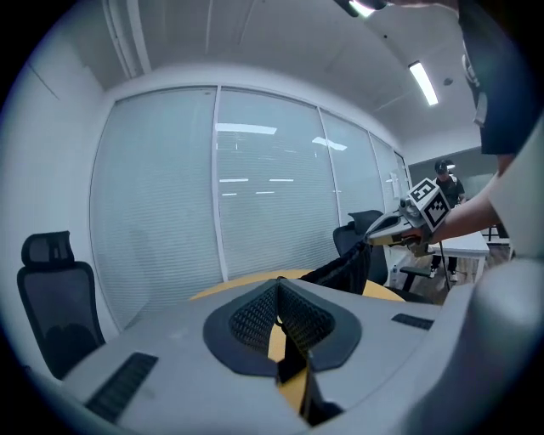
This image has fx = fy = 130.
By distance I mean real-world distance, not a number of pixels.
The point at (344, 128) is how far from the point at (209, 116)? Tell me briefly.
That's roughly 59.0 in.
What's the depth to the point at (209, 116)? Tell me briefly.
Roughly 30.7 in.
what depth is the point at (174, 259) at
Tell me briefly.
Its depth is about 26.9 in.
